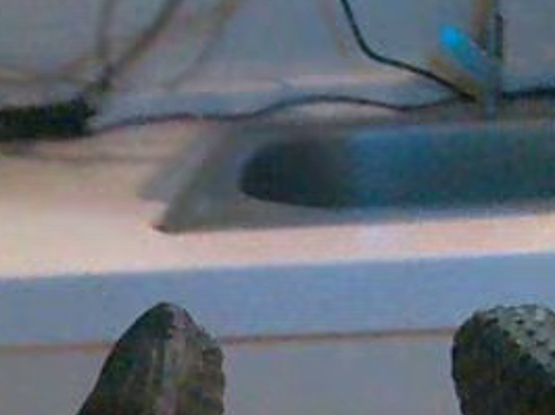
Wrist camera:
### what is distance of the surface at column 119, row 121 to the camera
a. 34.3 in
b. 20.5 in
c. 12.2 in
a

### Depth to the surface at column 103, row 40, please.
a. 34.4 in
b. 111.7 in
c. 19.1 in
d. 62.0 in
a

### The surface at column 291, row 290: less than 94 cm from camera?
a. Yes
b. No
a

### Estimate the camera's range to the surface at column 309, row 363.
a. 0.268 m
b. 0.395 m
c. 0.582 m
b

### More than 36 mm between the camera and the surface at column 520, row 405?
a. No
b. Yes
b

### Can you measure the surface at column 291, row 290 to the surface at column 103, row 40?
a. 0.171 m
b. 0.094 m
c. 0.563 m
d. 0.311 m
c

